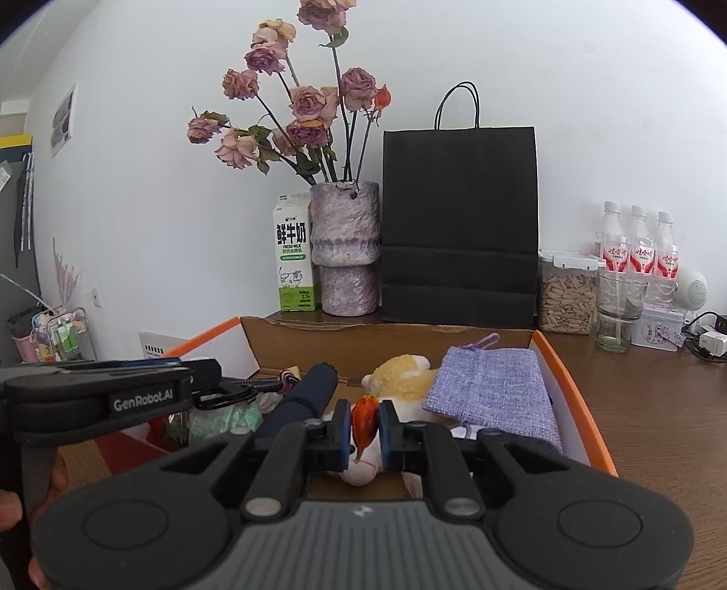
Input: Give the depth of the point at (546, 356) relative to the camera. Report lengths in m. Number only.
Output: 0.250
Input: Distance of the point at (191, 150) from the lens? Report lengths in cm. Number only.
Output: 75.6
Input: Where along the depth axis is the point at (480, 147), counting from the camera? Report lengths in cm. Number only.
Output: 44.7
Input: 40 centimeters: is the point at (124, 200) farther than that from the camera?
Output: Yep
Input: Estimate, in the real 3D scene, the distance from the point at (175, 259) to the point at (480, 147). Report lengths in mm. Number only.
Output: 872
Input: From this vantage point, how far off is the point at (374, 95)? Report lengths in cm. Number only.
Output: 42.0
